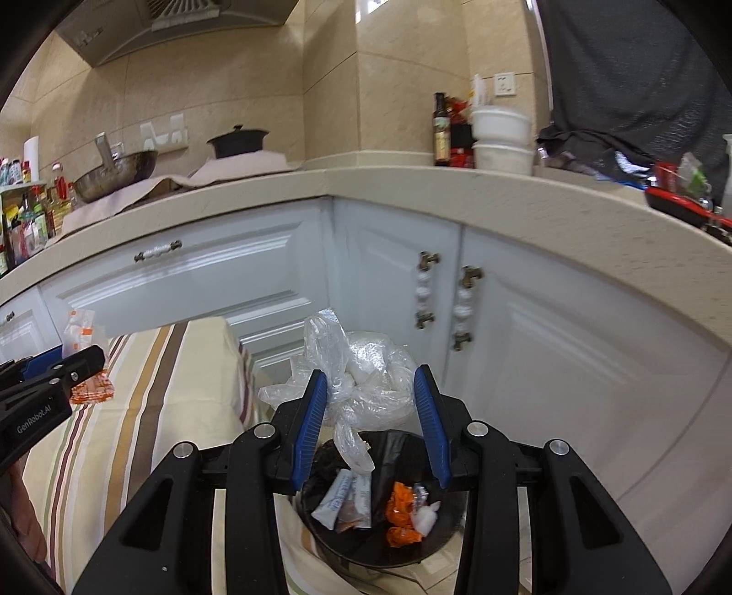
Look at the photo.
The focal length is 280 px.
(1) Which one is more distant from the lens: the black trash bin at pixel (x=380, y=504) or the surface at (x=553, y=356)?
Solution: the black trash bin at pixel (x=380, y=504)
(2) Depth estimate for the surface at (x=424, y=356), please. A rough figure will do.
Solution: about 485 mm
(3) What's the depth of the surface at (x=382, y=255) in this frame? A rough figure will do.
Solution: about 530 mm
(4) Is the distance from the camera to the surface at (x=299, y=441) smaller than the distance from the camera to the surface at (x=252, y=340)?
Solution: yes
